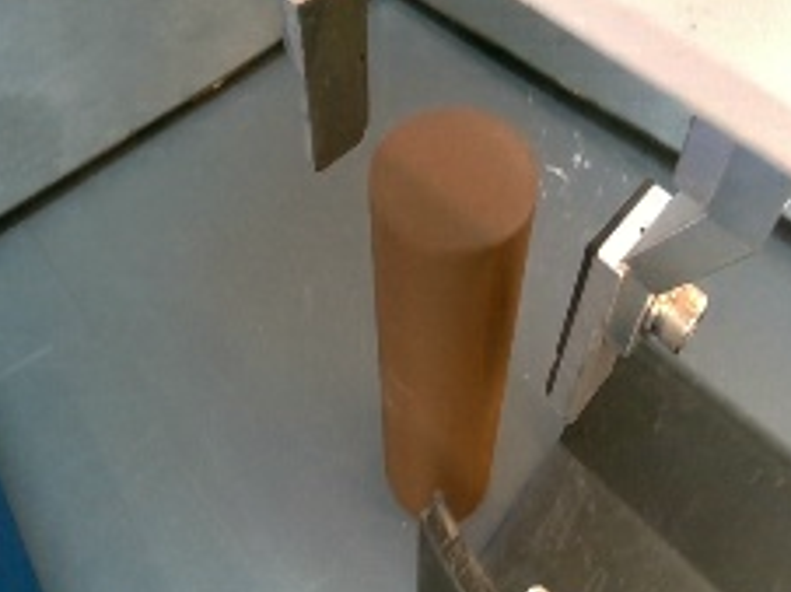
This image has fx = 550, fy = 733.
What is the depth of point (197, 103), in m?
0.319
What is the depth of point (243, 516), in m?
0.197
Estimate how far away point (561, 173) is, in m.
0.286
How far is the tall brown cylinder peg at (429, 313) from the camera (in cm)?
13.6
